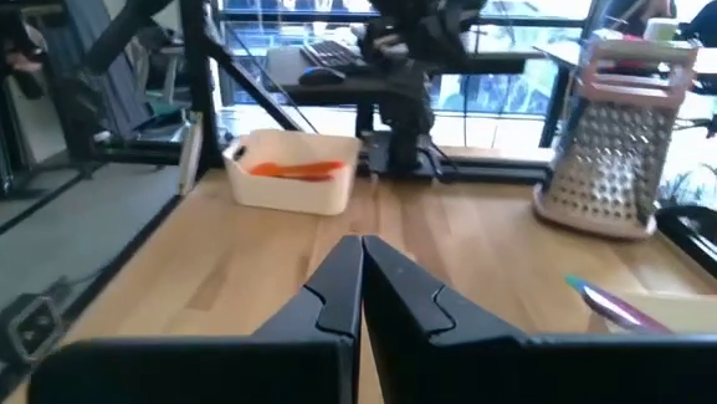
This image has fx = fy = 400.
**Give me the width of the white bin, please. Report lengths in inches. Tell me briefly.**
7.6 inches, roughly.

